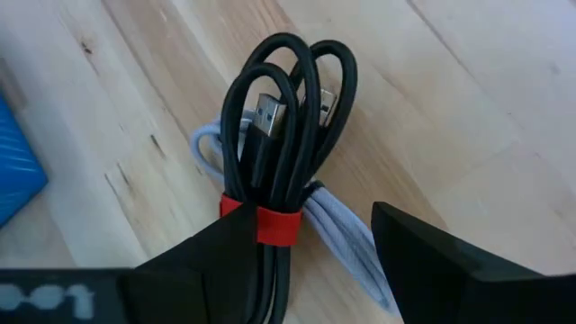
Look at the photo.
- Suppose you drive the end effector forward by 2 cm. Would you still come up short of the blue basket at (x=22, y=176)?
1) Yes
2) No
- 1
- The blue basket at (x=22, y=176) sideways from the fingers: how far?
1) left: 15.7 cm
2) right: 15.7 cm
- 1
